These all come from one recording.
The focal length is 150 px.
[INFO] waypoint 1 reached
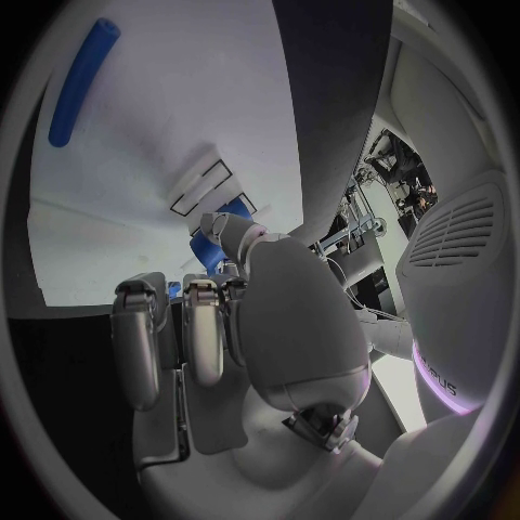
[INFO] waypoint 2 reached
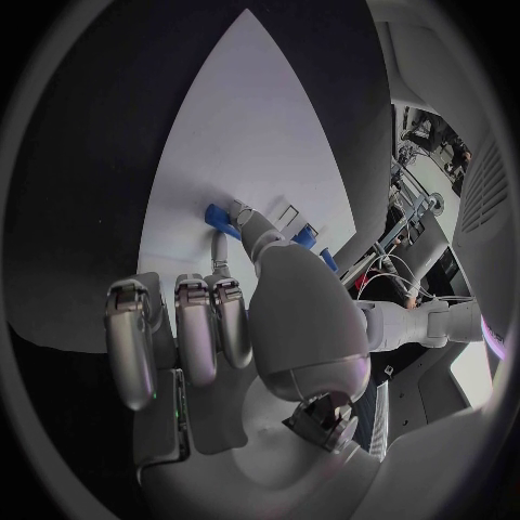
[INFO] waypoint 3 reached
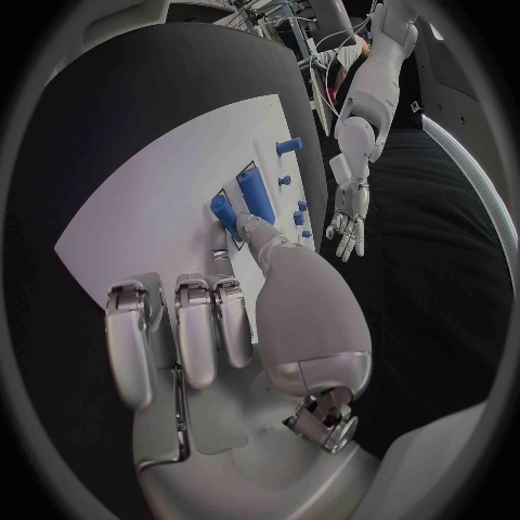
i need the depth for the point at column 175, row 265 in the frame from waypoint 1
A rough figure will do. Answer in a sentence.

Looking through the camera, the point at column 175, row 265 in the frame from waypoint 1 is about 22cm away.

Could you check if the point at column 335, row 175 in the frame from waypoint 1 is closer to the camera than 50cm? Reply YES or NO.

YES.

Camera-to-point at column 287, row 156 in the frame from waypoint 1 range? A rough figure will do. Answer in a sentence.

The camera is separated from the point at column 287, row 156 in the frame from waypoint 1 by 13cm.

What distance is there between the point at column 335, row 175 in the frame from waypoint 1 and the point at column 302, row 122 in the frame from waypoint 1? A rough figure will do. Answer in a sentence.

The real-world distance between the point at column 335, row 175 in the frame from waypoint 1 and the point at column 302, row 122 in the frame from waypoint 1 is approximately 14cm.

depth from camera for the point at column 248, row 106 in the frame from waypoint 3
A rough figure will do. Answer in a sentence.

Seen from the camera, the point at column 248, row 106 in the frame from waypoint 3 lies at a depth of 17cm.

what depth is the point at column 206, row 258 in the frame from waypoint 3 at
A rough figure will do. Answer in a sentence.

From where the picture was taken, the point at column 206, row 258 in the frame from waypoint 3 is about 14cm away.

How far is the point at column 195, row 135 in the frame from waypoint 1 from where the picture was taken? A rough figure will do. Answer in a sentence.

The scene depth at the point at column 195, row 135 in the frame from waypoint 1 is 8cm.

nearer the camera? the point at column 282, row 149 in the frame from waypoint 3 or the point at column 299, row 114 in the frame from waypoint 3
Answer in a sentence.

Between the point at column 282, row 149 in the frame from waypoint 3 and the point at column 299, row 114 in the frame from waypoint 3, the one more in the foreground is the point at column 282, row 149 in the frame from waypoint 3.

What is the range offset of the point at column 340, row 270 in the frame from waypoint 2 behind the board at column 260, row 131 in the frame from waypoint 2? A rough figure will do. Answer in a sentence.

The depth of the point at column 340, row 270 in the frame from waypoint 2 exceeds that of the board at column 260, row 131 in the frame from waypoint 2 by 40cm.

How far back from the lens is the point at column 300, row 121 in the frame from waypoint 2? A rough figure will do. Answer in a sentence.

The z-distance from the camera to the point at column 300, row 121 in the frame from waypoint 2 is 9cm.

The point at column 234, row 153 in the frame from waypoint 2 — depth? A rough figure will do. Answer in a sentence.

From where the picture was taken, the point at column 234, row 153 in the frame from waypoint 2 is about 9cm away.

